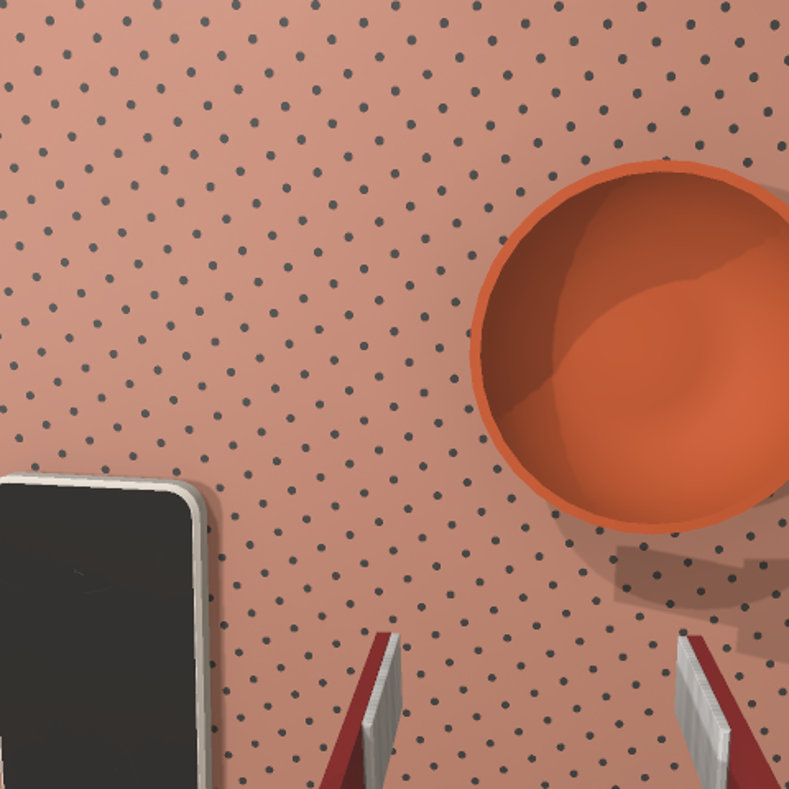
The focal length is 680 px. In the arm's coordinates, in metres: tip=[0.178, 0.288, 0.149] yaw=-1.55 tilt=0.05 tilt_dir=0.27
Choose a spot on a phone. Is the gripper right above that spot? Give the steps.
Phone: at (99, 632)
Going straight down, the gripper lands at: (531, 546)
Offset right in the image ≈ -0.146 m
Offset up in the image ≈ -0.029 m
Image right, in the arm's axes = (cos(yaw), sin(yaw)) = (cos(-1.55), sin(-1.55)) = (0.021, -1.000)
Image up, in the arm's axes = (-sin(yaw), cos(yaw)) = (1.000, 0.021)
Move = offset right * image right + offset up * image up = -0.146 * (0.021, -1.000) + (-0.029) * (1.000, 0.021) = (-0.032, 0.145) m
Target = tip + move = (0.178, 0.288) + (-0.032, 0.145) = (0.146, 0.433) m
Length of the move = sqrt((-0.032)^2 + 0.145^2) = 0.148 m
Lined up (within 0.02 m)? 0.148 >= 0.02, so no
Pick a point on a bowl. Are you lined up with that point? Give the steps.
Bowl: at (658, 347)
Going straight down, the gripper lands at: (531, 546)
Offset right in the image ≈ 0.039 m
Offset up in the image ≈ 0.066 m
Image right, in the arm's axes = (cos(yaw), sin(yaw)) = (cos(-1.55), sin(-1.55)) = (0.021, -1.000)
Image up, in the arm's axes = (-sin(yaw), cos(yaw)) = (1.000, 0.021)
Move = offset right * image right + offset up * image up = 0.039 * (0.021, -1.000) + 0.066 * (1.000, 0.021) = (0.067, -0.038) m
Target = tip + move = (0.178, 0.288) + (0.067, -0.038) = (0.245, 0.250) m
Length of the move = sqrt(0.067^2 + (-0.038)^2) = 0.077 m
Lined up (within 0.02 m)? 0.077 >= 0.02, so no
